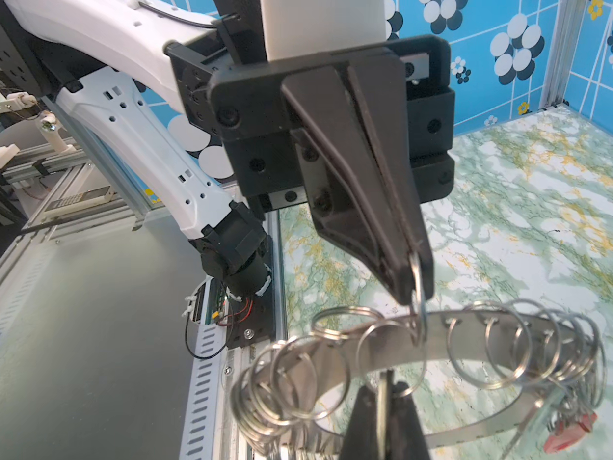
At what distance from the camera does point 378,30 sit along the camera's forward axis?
13.5cm

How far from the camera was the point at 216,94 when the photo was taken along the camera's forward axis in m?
0.125

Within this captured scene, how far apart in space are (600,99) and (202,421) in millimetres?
920

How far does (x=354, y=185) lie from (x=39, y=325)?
29.41 inches

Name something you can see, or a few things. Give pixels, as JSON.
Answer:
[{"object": "red-tagged key", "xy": [570, 430]}]

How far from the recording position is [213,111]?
0.422 ft

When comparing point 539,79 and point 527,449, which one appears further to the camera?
point 539,79

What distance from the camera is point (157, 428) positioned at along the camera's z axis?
0.474 m

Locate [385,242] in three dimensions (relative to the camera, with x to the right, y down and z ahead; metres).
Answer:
(0.021, 0.003, 0.085)

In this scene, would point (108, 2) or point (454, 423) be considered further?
point (454, 423)

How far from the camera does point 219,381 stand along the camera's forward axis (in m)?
0.488

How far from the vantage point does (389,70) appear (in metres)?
0.115

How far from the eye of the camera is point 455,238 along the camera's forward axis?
1.694 ft

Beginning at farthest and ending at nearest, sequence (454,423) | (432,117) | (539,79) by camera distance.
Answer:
1. (539,79)
2. (454,423)
3. (432,117)

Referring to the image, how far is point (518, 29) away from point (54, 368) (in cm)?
102.9

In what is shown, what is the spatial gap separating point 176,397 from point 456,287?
408 mm

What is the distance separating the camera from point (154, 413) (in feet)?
1.604

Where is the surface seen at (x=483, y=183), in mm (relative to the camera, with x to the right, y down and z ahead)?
(343, -84, 581)
